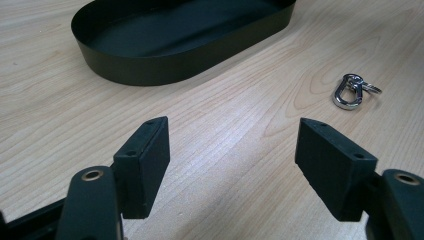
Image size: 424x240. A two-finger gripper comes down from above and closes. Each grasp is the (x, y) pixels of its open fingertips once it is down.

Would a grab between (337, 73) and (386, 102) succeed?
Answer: Yes

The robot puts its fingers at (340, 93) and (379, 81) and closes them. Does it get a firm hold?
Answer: No

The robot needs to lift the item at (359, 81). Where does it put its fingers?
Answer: [[325, 79], [374, 110]]

